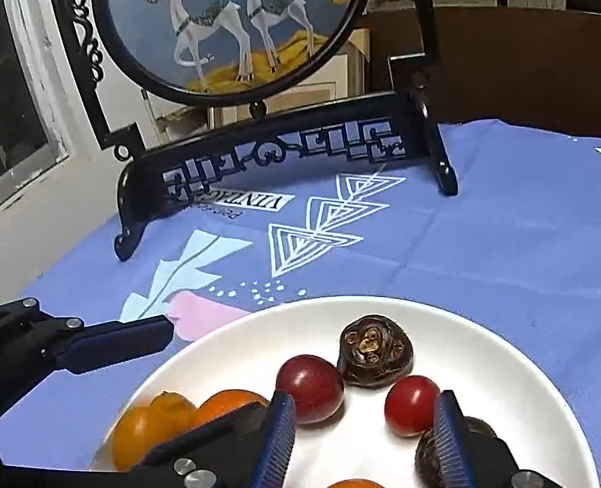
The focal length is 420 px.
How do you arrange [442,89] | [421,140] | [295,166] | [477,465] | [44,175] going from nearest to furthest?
[477,465], [421,140], [295,166], [442,89], [44,175]

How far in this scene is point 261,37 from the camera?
1.332 feet

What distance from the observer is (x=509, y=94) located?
37.30 inches

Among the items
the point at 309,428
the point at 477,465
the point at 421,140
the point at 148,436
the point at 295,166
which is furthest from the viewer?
the point at 295,166

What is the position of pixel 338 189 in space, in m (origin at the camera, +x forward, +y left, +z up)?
(0.466, -0.041, 0.061)

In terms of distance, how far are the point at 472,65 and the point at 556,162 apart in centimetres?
70.1

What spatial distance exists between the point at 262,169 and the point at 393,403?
0.357 meters

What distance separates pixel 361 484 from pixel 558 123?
1055 millimetres

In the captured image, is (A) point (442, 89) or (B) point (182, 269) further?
(A) point (442, 89)

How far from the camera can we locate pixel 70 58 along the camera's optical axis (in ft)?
1.359

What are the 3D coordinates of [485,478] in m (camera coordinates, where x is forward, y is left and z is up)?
(0.071, -0.037, -0.048)

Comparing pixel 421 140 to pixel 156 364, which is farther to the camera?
pixel 421 140

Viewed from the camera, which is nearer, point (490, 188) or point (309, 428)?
point (309, 428)

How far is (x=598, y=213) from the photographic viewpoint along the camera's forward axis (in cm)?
31.1

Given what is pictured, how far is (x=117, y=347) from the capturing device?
16.7cm

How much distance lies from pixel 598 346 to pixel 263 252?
29.1cm

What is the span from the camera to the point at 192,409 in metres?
0.211

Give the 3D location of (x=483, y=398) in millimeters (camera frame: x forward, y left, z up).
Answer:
(192, -93, -79)

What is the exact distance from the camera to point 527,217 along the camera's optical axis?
1.103ft

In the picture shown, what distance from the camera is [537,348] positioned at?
8.75 inches

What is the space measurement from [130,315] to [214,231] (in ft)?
0.424

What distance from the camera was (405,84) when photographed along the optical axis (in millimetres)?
423

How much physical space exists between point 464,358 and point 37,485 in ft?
0.673
